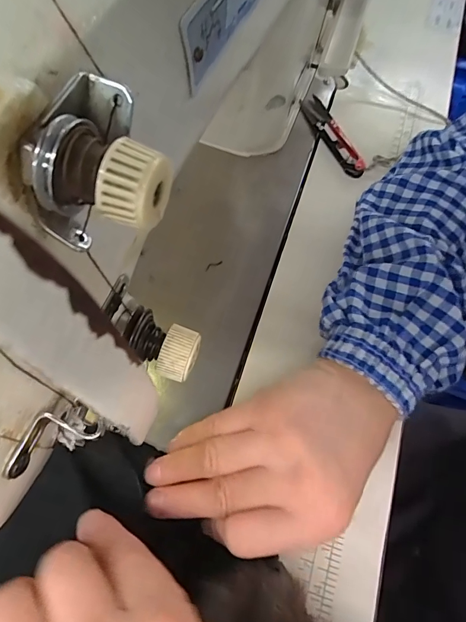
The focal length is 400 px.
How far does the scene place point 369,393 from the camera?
0.222 meters

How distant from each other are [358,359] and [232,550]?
11.6cm

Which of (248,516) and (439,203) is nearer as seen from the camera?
(248,516)

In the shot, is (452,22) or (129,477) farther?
(452,22)

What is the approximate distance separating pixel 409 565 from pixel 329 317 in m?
0.264

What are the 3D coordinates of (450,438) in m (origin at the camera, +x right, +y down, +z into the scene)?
(0.210, 0.124, 0.389)

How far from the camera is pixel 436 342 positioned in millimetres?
232

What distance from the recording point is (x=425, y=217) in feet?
0.859

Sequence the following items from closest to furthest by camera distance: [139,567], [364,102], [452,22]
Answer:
[139,567] < [364,102] < [452,22]

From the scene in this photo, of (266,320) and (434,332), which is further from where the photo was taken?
(266,320)

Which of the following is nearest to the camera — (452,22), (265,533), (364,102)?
(265,533)

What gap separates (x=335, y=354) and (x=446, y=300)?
71mm

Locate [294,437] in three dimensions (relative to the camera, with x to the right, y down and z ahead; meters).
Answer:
(0.030, 0.061, 0.194)

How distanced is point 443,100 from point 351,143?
0.303 metres

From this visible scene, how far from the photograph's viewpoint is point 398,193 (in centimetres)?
28.3

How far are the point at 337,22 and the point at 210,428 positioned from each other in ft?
1.236

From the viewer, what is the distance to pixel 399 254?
252mm

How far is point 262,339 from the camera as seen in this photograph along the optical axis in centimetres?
28.5

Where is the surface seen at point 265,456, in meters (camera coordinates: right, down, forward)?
(0.016, 0.072, 0.199)

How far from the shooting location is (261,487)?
19.8 cm

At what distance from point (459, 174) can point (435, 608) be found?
33.0 centimetres

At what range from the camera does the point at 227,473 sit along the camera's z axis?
20.8cm

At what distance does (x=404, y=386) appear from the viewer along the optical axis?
0.225m
